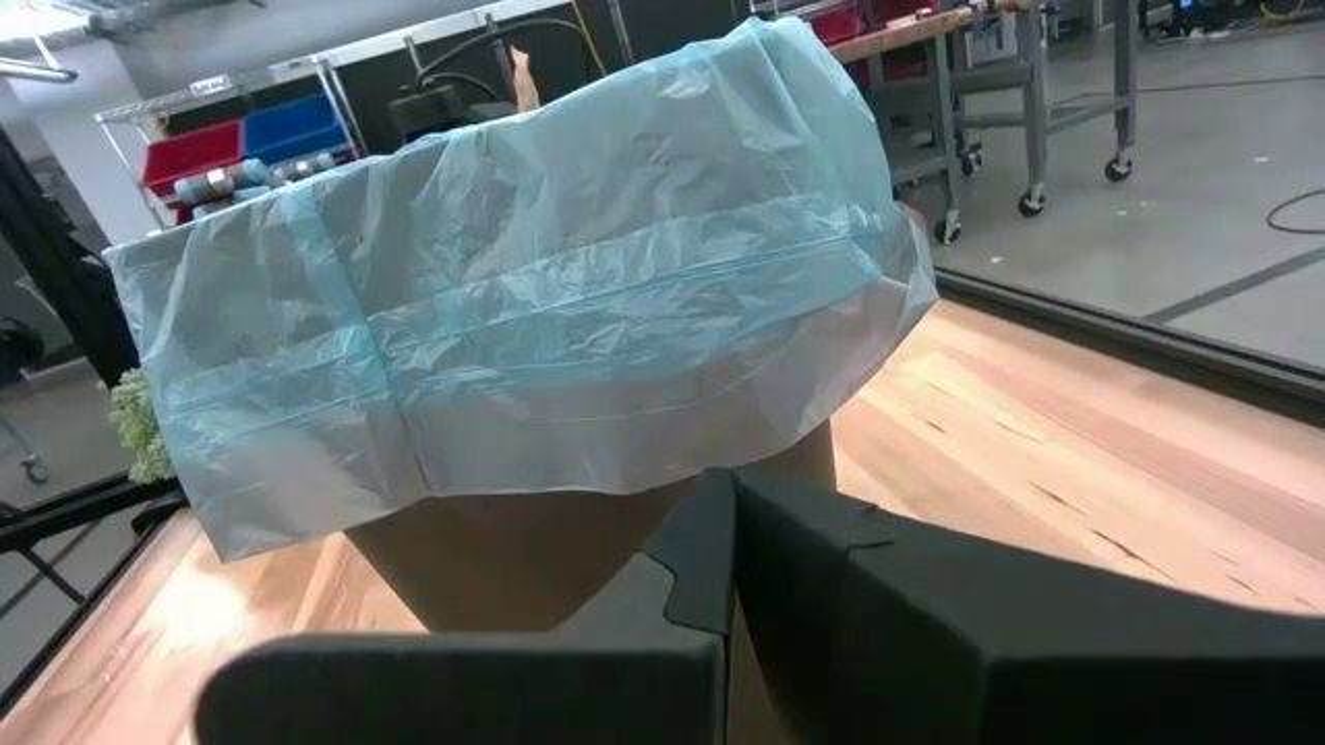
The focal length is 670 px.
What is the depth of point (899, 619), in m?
0.06
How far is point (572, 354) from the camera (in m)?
0.15
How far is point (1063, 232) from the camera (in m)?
3.00
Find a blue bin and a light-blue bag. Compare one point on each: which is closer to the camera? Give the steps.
Blue bin: at (292, 131), depth ≈ 401.1 cm
Light-blue bag: at (572, 301), depth ≈ 14.6 cm
Comparison: 14.6 < 401.1
Answer: light-blue bag
